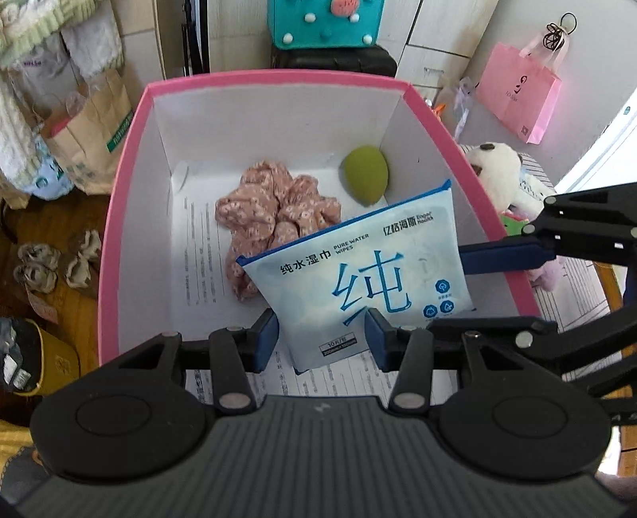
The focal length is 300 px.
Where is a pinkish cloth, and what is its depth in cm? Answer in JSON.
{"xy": [273, 209], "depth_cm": 21.3}
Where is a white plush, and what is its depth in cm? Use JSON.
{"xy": [496, 164], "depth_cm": 25.5}
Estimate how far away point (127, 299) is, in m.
0.115
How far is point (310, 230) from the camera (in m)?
0.202
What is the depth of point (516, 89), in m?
0.731
